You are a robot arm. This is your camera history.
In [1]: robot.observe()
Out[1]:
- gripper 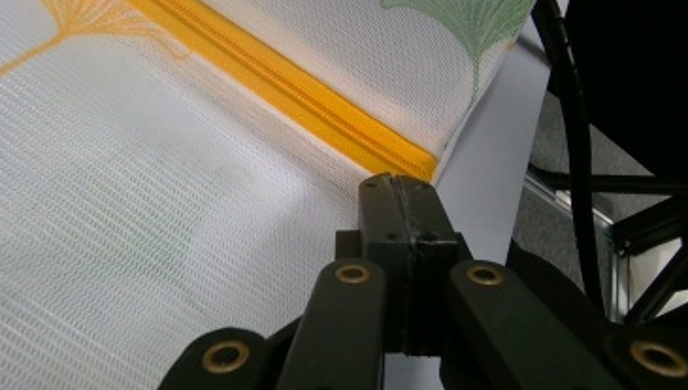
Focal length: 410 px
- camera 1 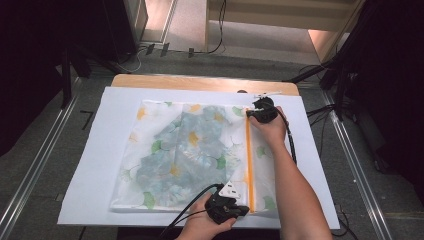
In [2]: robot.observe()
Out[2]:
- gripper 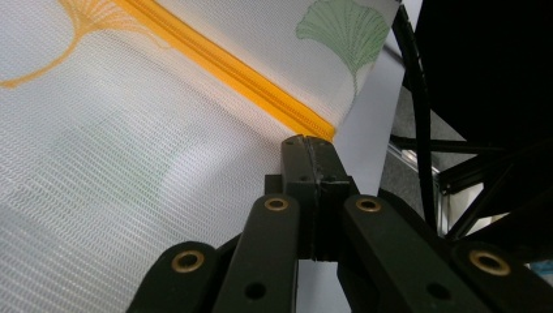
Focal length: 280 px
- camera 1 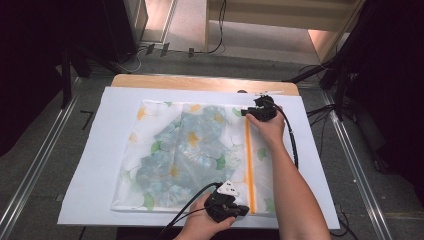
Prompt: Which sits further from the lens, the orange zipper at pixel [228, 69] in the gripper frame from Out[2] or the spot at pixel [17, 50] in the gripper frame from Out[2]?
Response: The orange zipper at pixel [228, 69] in the gripper frame from Out[2] is the more distant one.

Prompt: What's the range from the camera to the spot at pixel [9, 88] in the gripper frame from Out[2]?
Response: Depth: 7.8cm.

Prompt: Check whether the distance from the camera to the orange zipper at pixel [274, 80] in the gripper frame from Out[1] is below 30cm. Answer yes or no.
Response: Yes

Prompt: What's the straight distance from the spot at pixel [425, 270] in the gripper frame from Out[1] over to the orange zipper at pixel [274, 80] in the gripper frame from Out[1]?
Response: roughly 7.3cm

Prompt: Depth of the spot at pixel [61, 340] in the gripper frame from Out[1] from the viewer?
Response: Around 7.5cm.

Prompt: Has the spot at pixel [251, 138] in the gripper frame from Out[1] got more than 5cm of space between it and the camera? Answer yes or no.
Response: Yes

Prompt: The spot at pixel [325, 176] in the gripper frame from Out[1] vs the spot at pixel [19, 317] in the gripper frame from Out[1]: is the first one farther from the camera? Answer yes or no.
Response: Yes

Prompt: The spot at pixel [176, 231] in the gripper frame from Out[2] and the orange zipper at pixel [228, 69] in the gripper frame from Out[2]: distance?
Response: That's roughly 6.5cm.

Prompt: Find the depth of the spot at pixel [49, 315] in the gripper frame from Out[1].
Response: It's about 7.6cm away.

